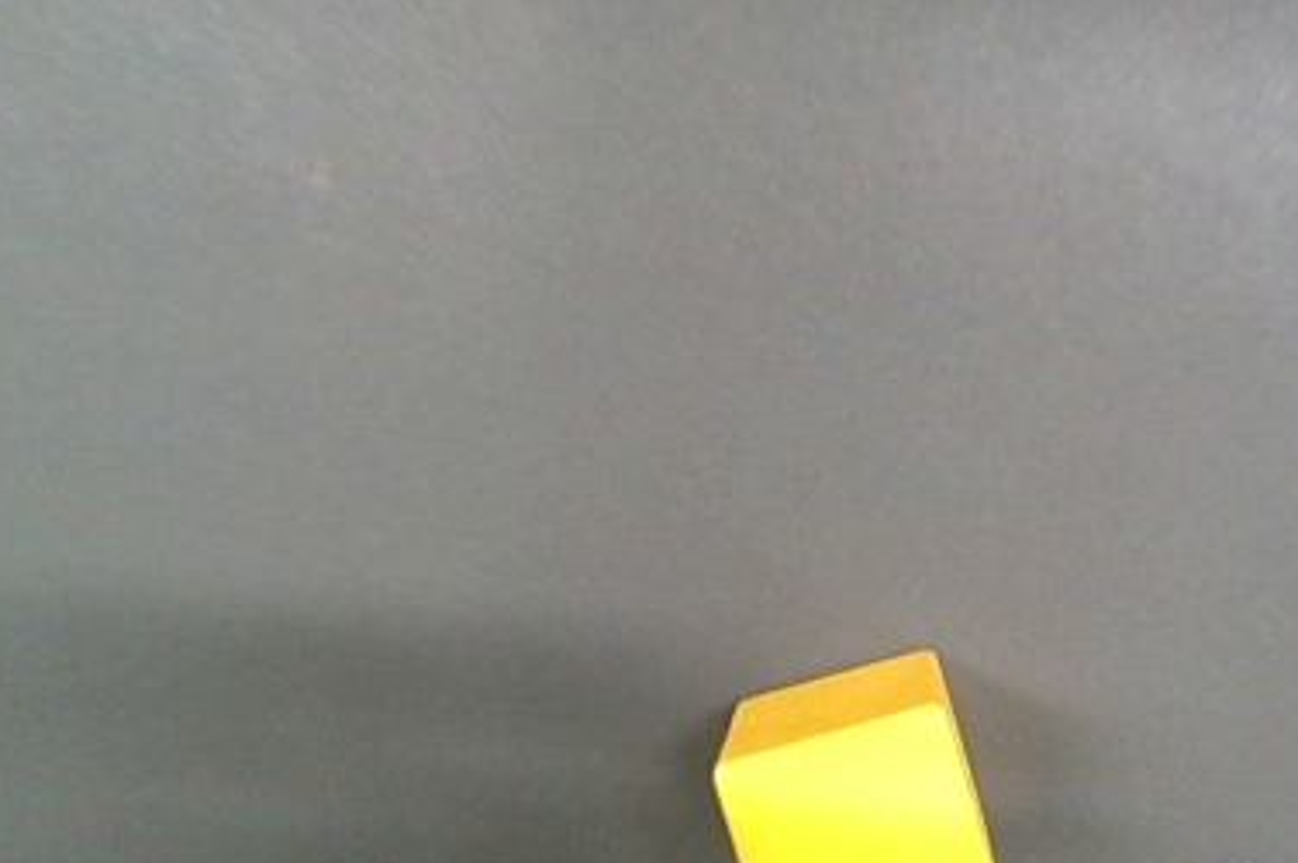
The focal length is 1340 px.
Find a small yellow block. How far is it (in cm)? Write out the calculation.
Location: (847, 781)
Endpoints: (736, 849), (972, 784)
Size in pixels = sqrt((972 - 736)^2 + (849 - 784)^2) = 245 px
Physical size ≈ 5.1 cm
Depth = focal length * physical size / size in pixels = 1340 * 5.1 / 245 = 27.9 cm
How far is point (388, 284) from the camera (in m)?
0.317
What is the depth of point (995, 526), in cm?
32.0
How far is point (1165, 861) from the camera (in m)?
0.327
